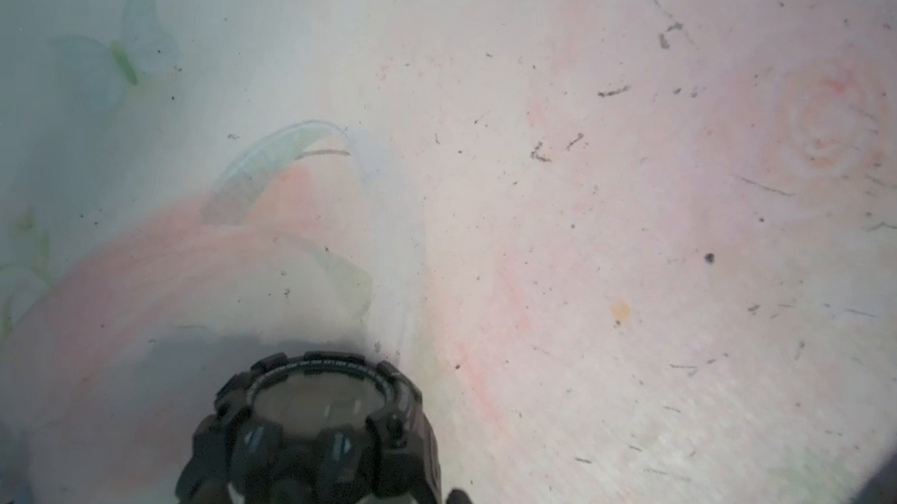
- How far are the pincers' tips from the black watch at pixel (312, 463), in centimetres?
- 2.3 cm.
